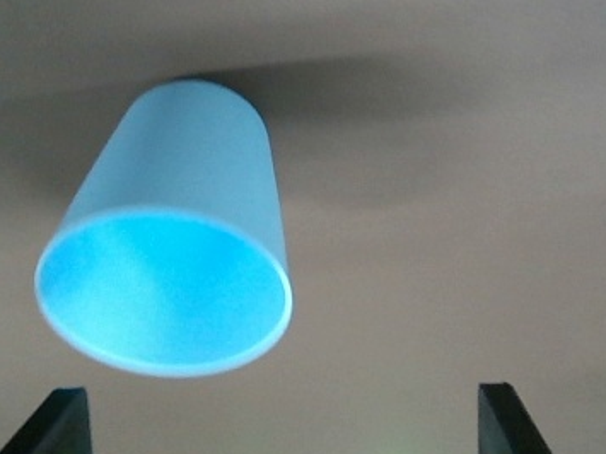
**Question:** Please check if the fingers are aligned to the cup at pixel (x=161, y=277) within 0.03 meters.
A) No B) Yes
**Answer:** A)

**Question:** How far does the cup at pixel (x=161, y=277) lie from the point of view of this shot?
A) 0.423 meters B) 0.249 meters
**Answer:** B)

